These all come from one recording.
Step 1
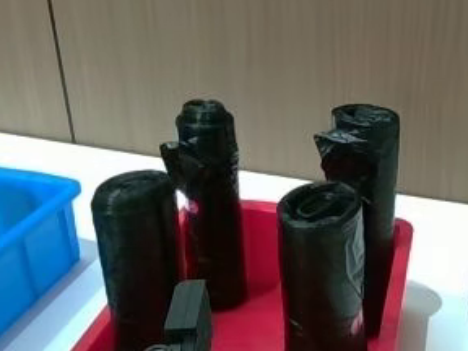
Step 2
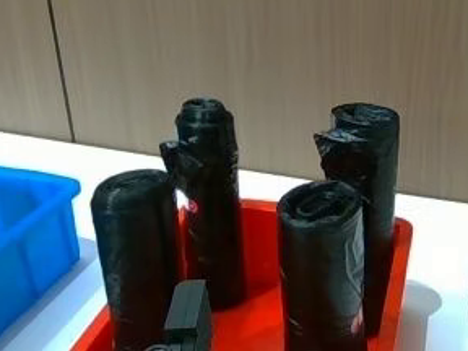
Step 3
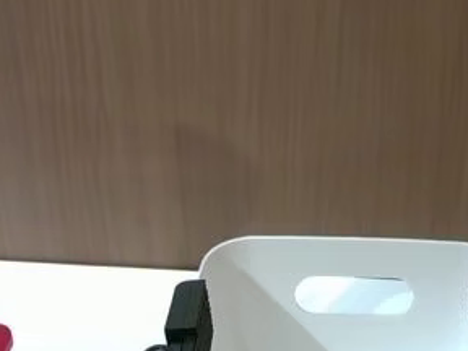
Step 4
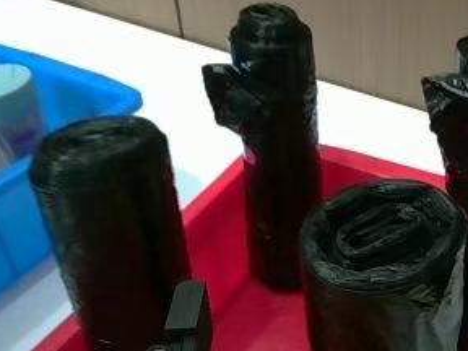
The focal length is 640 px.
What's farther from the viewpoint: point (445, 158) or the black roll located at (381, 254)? Point (445, 158).
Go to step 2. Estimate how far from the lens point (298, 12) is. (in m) ~0.599 m.
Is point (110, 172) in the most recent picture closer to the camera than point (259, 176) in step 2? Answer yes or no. Yes.
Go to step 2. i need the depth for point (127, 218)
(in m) ~0.343 m.
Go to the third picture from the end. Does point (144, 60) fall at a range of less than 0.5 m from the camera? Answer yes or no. No.
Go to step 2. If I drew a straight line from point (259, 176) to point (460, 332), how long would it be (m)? ~0.299 m.
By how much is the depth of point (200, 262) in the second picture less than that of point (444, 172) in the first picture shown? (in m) 0.126 m.
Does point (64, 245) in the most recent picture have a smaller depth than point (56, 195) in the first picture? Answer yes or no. Yes.
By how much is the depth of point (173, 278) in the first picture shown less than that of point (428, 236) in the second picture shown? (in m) 0.204 m.
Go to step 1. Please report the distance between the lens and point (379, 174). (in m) ~0.411 m.
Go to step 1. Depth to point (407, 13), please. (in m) ~0.554 m.
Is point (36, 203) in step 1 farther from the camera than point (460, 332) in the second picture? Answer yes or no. Yes.
